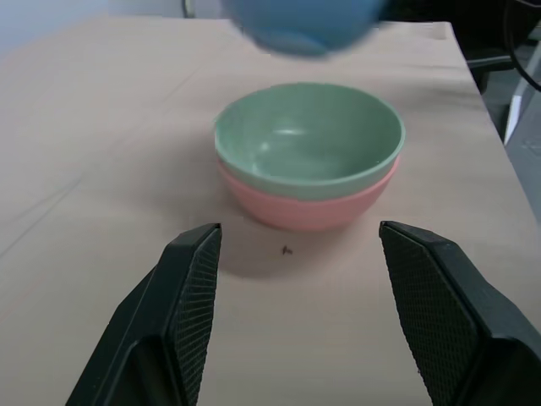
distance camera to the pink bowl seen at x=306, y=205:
209mm
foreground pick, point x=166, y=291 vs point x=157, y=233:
Point x=166, y=291
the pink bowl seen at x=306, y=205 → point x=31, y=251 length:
213mm
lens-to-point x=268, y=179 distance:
203mm
